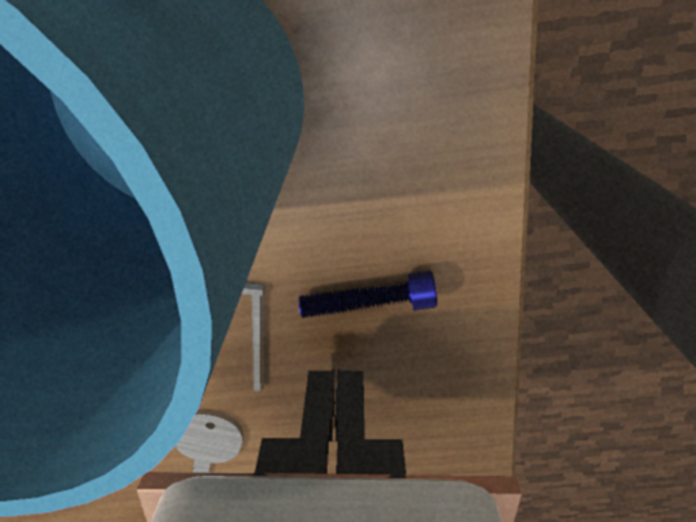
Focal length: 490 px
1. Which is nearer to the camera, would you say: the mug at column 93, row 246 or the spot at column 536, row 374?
The mug at column 93, row 246
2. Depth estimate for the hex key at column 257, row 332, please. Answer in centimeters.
16.7 cm
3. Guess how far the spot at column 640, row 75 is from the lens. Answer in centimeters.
79.5 cm
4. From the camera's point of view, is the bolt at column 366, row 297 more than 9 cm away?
Yes
